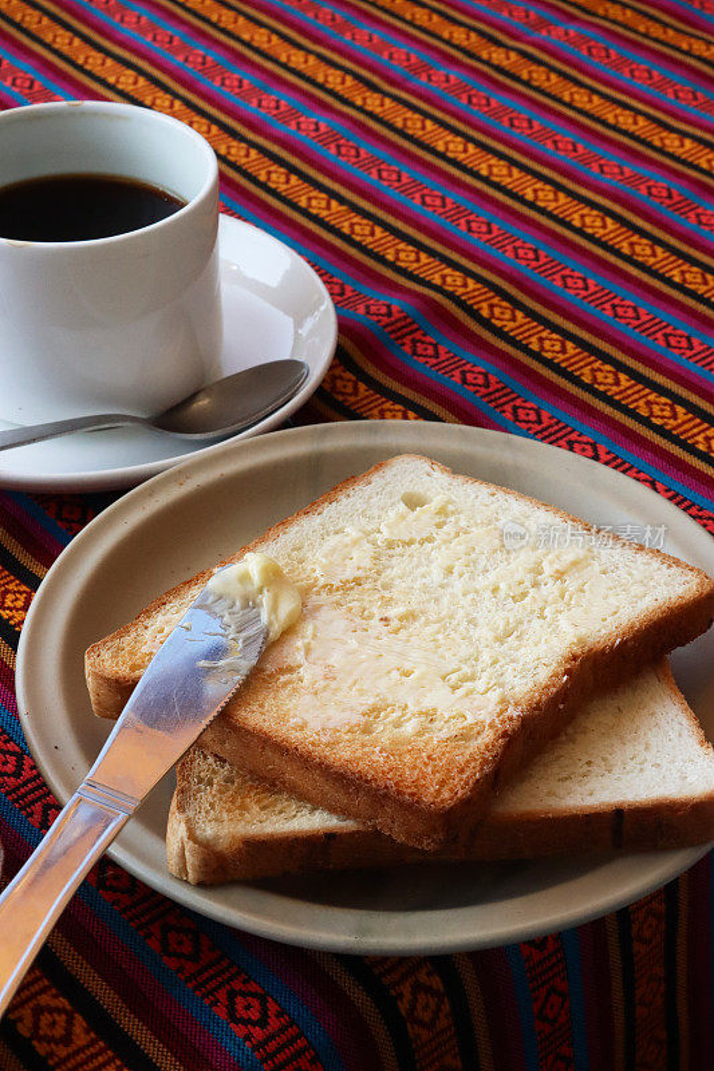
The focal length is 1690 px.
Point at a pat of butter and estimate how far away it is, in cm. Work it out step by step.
Location: (260, 591)
Endpoints: (225, 568), (298, 617)
Apparent span = √((298 − 225)² + (617 − 568)²) = 88 px
True span ≈ 2.4 cm
Depth = focal length × true span ÷ apparent span = 1690 × 2.4 ÷ 88 = 46.1 cm
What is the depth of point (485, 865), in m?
0.43
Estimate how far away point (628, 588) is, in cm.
48.7
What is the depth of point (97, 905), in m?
0.43
